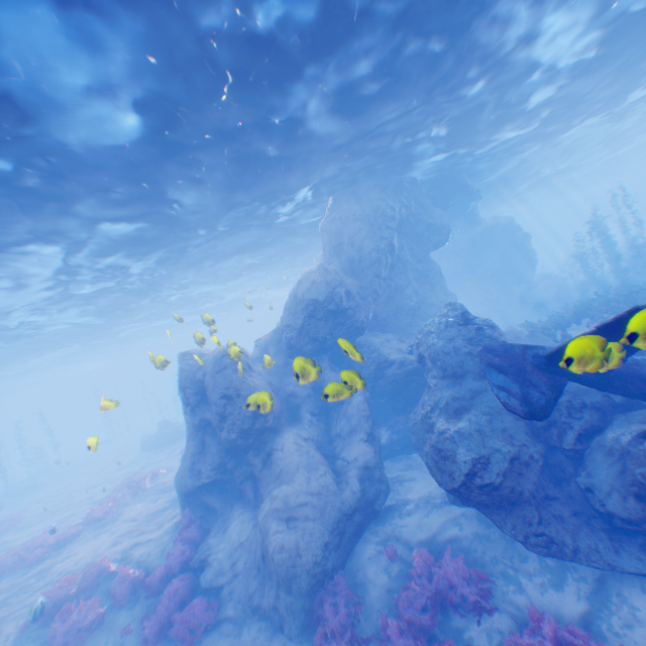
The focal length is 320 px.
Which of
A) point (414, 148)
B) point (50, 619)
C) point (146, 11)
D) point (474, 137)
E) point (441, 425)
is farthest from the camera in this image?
point (474, 137)

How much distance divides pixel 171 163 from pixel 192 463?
437 inches

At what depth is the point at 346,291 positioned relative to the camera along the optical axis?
47.5 ft

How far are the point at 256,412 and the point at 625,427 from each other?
10249mm

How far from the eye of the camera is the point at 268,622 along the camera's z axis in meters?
9.06

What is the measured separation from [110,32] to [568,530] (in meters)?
14.6

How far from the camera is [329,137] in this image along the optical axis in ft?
41.3

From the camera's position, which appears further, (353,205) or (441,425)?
(353,205)

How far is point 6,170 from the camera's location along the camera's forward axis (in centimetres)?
870

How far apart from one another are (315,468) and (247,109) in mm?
11517

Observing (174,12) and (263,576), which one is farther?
(263,576)

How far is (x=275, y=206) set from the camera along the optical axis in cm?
1722

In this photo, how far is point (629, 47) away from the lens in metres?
13.8

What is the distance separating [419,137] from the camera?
15.2 meters

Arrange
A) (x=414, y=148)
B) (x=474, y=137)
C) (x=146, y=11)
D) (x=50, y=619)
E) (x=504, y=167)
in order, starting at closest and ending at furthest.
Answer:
(x=146, y=11)
(x=50, y=619)
(x=414, y=148)
(x=474, y=137)
(x=504, y=167)

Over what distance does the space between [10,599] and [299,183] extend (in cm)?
2069

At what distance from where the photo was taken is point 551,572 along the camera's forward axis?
26.9 ft

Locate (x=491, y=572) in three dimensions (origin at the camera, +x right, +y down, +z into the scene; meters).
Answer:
(4.50, 6.68, 8.64)

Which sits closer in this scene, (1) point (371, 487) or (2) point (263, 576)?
(2) point (263, 576)

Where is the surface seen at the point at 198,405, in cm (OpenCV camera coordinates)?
(-492, 325, 1274)

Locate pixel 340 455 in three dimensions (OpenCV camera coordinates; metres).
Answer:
(0.65, 4.89, 11.91)

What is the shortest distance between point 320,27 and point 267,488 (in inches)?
511

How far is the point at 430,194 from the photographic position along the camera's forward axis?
882 inches
